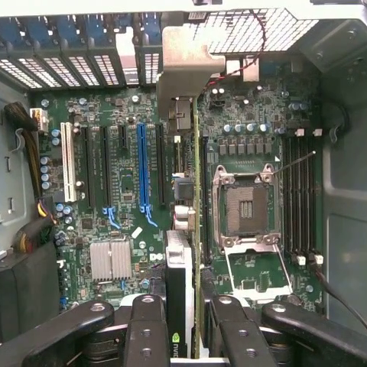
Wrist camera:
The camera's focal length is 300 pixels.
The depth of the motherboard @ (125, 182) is 33.8 cm.
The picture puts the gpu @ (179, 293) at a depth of 12.7 cm.
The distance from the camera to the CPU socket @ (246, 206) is 35.2 cm.
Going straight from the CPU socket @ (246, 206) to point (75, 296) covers 22.4 cm.
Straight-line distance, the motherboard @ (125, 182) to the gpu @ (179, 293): 22.6 cm.
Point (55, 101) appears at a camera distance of 32.7 cm.
